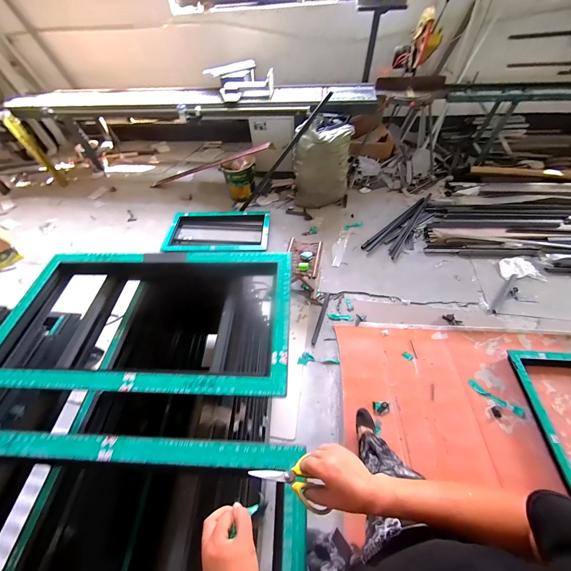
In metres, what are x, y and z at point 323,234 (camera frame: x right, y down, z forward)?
(0.345, -0.471, 2.238)

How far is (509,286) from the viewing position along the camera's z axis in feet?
5.826

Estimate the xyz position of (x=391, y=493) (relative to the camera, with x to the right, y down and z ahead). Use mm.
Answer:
(162, 316, 371)

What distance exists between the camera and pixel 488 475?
1.125m

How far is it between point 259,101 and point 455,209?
6.609 feet

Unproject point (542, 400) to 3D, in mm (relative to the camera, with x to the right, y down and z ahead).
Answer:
(1350, 602, 1284)

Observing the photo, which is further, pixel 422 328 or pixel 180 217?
pixel 180 217

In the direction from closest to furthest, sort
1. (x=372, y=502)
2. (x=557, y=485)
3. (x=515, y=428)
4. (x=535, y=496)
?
(x=535, y=496)
(x=372, y=502)
(x=557, y=485)
(x=515, y=428)

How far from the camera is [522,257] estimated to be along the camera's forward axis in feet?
6.230

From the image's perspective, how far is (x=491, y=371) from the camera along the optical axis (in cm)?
144.9

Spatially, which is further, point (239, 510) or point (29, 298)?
point (29, 298)

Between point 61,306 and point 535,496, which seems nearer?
point 535,496

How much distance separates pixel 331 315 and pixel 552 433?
1229mm

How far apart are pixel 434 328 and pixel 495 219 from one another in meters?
1.410

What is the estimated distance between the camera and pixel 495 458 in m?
1.170

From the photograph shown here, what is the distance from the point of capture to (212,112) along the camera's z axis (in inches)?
85.71

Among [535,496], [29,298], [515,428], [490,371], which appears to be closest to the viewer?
[535,496]

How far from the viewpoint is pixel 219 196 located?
2513mm

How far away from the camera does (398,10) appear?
1.896m

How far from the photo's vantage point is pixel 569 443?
1185 mm

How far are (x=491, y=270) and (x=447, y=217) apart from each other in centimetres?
61.7

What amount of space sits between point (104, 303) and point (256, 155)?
2.138 m

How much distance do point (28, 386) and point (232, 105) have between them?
2.430m
